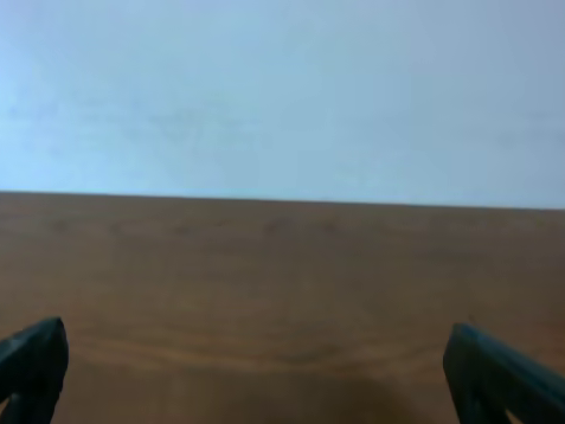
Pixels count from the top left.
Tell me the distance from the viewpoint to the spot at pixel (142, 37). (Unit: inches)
21.2 inches.

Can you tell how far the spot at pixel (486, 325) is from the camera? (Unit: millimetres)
446 millimetres.

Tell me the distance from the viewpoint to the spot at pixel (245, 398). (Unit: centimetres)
34.8 centimetres.

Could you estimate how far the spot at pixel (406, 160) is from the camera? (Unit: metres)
0.643 metres.

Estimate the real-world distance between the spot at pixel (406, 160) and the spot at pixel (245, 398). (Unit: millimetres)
455 millimetres.

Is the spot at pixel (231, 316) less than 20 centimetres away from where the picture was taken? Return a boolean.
False

